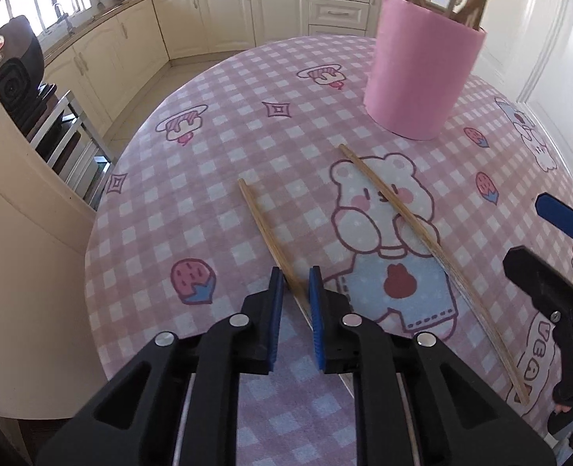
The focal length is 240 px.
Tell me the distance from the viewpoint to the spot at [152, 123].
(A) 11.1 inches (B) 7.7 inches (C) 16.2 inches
B

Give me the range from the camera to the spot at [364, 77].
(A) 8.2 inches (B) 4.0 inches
A

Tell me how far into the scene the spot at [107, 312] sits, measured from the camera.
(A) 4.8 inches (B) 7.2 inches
A

